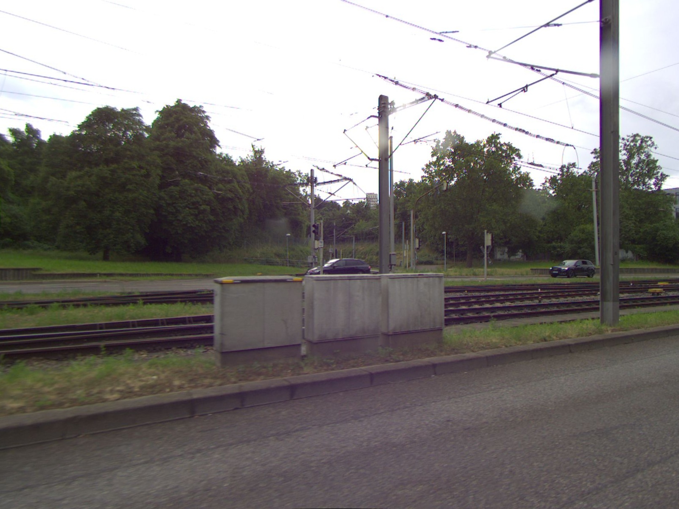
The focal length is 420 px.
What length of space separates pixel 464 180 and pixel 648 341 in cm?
4214

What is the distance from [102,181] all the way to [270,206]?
26495mm

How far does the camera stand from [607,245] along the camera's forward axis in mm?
9016

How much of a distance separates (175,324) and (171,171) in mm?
30501

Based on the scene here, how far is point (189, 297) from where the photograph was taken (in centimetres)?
1472

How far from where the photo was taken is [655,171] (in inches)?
2422

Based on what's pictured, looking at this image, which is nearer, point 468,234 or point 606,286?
point 606,286

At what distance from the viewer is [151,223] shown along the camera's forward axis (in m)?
39.1

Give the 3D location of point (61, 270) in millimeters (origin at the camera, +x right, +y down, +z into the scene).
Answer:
(-15331, 862, 23094)

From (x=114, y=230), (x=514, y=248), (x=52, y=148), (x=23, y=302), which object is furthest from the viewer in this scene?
(x=514, y=248)

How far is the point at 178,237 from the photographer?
122 ft

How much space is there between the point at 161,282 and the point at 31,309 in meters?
11.0

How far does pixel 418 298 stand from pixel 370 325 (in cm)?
97

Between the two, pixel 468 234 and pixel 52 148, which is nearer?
pixel 52 148

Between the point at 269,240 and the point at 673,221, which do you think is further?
the point at 673,221

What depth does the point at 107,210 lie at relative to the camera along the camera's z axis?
29715 millimetres

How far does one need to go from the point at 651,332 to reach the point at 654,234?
195ft

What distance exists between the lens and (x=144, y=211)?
32380mm

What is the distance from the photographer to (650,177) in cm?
6231

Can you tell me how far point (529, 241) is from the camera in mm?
55747

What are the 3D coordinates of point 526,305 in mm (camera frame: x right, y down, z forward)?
(6326, 1657, 14094)

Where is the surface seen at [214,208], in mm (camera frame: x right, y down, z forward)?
(-11216, -3981, 37469)

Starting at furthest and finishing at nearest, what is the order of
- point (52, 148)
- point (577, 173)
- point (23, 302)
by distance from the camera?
point (577, 173)
point (52, 148)
point (23, 302)
